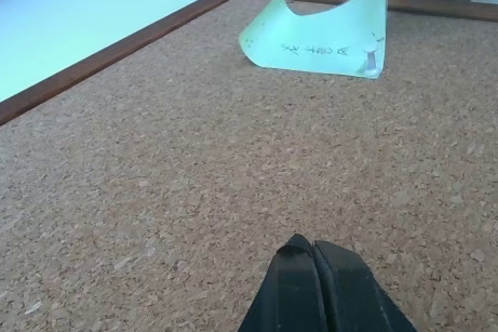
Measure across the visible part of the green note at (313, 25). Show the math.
True size ~ 6.7 cm
Edge pixels: (251, 23), (385, 29)
Apparent size = sqrt((385 - 251)**2 + (29 - 23)**2) = 134 px
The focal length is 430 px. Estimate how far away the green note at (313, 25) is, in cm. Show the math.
Distance = focal length * true size / apparent size = 430 * 6.7 / 134 = 21.5 cm
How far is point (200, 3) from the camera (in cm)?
28.6
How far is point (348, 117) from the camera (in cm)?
16.6
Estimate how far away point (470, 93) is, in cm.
16.8
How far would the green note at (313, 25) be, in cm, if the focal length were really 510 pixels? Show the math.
Distance = focal length * true size / apparent size = 510 * 6.7 / 134 = 25.5 cm
